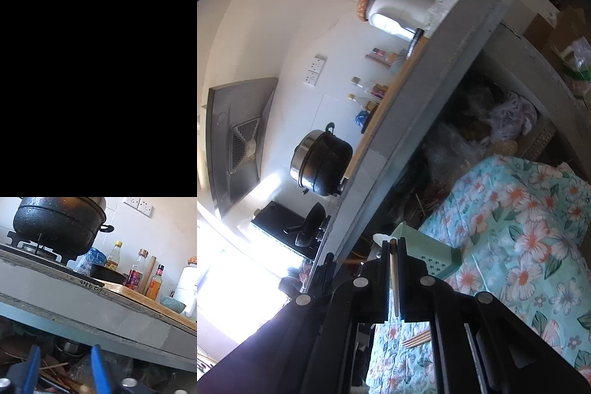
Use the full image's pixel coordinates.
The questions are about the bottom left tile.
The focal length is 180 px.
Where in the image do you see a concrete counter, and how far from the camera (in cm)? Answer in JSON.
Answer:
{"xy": [36, 284], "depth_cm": 26.2}

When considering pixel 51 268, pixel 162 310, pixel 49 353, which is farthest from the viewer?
pixel 49 353

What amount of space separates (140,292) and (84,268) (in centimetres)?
33.3

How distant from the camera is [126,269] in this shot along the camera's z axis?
90.6cm

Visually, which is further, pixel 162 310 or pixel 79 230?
pixel 79 230

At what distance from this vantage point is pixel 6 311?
0.30m

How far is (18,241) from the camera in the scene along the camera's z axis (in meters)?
0.50

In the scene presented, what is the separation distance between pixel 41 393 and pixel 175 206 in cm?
118.1

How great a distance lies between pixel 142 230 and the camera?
91.0 centimetres

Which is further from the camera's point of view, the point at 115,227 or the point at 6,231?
the point at 115,227

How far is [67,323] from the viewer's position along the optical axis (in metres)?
0.28

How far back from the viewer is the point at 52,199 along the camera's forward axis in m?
0.41

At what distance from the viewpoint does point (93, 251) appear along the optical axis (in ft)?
2.66

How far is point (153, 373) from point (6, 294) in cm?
65.4

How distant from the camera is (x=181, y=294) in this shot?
836 millimetres

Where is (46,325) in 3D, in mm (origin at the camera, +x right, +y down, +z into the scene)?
(-98, 57, 323)

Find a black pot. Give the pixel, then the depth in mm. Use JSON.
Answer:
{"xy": [60, 212], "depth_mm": 416}

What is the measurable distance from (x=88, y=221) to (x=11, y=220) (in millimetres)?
490

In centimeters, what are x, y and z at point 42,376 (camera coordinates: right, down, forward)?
(-16.2, 24.7, 47.4)
